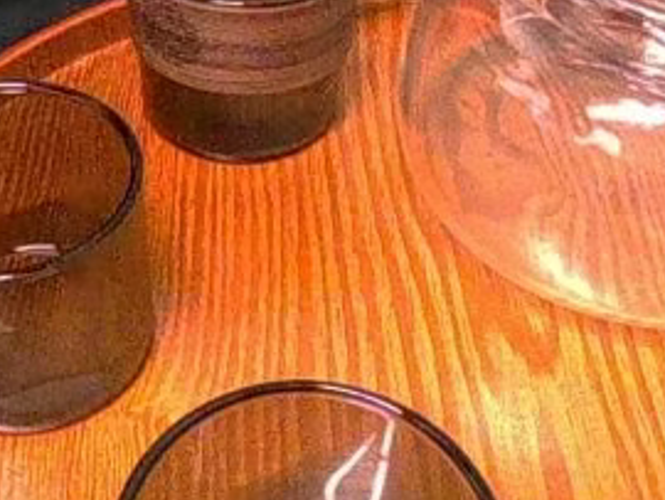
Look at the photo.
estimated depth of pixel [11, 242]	0.272 m
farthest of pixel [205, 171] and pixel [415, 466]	Pixel [205, 171]
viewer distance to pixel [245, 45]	0.275 m
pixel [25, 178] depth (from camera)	0.257 m
